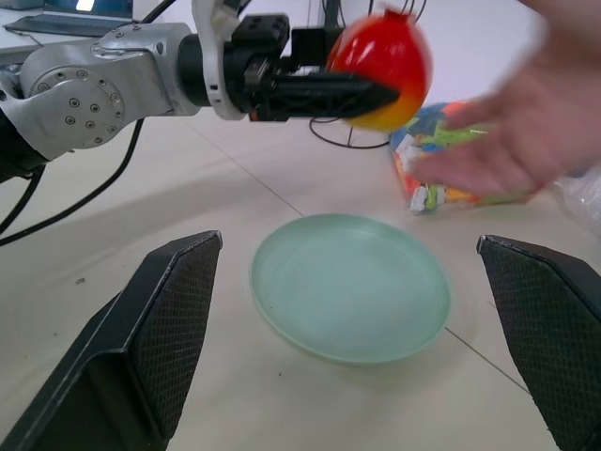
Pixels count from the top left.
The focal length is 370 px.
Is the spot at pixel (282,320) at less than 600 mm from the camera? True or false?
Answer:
true
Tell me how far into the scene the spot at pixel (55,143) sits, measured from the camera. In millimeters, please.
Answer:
254 mm
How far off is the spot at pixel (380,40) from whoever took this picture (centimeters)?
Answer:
23.7 cm
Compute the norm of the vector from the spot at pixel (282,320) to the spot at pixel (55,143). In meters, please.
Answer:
0.226 m
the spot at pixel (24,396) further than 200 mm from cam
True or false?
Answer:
true
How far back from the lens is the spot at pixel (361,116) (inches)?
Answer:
10.0 in
